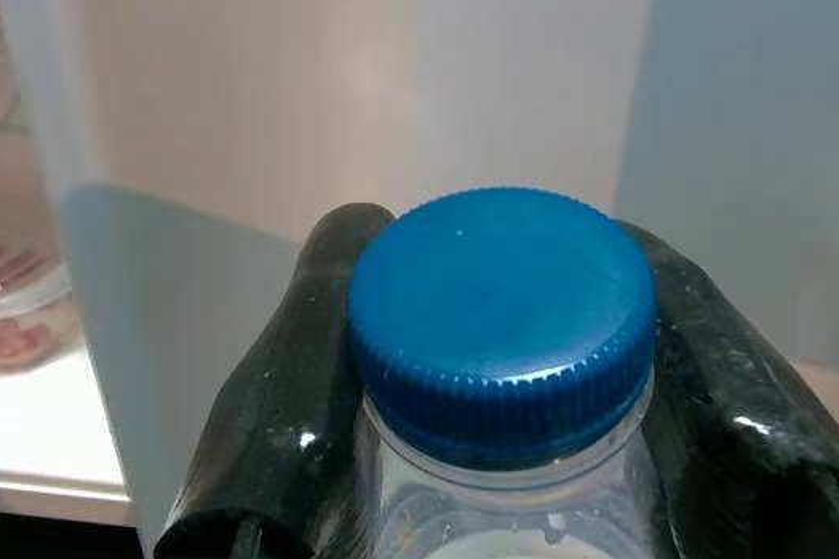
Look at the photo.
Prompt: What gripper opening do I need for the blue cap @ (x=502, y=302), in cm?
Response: Around 2.9cm across.

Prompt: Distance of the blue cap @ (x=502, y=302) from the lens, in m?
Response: Looks like 0.061m.

